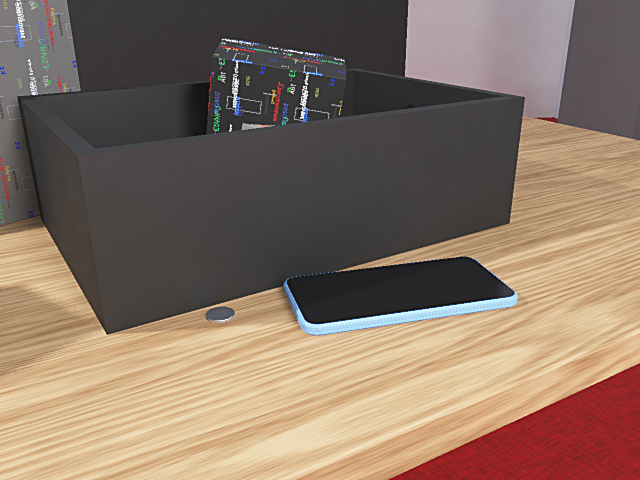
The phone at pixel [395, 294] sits 42.9 centimetres from the camera.
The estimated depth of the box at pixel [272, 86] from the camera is 54.5 centimetres.
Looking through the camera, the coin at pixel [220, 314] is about 41.6 centimetres away.
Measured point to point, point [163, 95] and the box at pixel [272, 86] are 13.5 centimetres apart.
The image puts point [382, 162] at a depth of 47.3 centimetres.
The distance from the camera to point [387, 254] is 50.8 centimetres.
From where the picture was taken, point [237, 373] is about 35.5 centimetres away.
